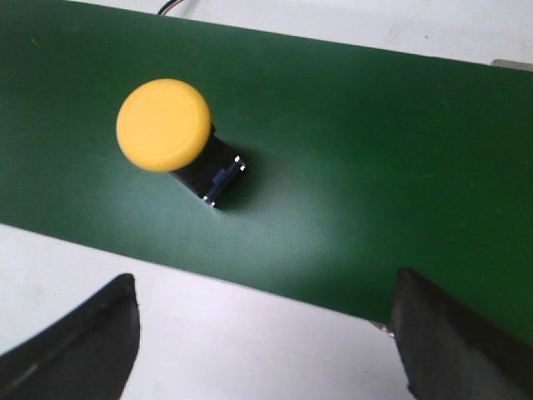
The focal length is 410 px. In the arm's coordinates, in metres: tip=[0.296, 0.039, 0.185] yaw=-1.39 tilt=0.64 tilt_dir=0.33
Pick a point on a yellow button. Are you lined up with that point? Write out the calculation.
Yellow button: at (163, 121)
Going straight down, the gripper lands at: (294, 303)
Offset right in the image ≈ -0.042 m
Offset up in the image ≈ 0.066 m
Image right, in the arm's axes = (cos(yaw), sin(yaw)) = (cos(-1.39), sin(-1.39)) = (0.180, -0.984)
Image up, in the arm's axes = (-sin(yaw), cos(yaw)) = (0.984, 0.180)
Move = offset right × image right + offset up × image up = -0.042 × (0.180, -0.984) + 0.066 × (0.984, 0.180) = (0.057, 0.053) m
Target = tip + move = (0.296, 0.039) + (0.057, 0.053) = (0.353, 0.092) m
Length of the move = √(0.057² + 0.053²) = 0.078 m
Lined up (within 0.02 m)? 0.078 ≥ 0.02, so no
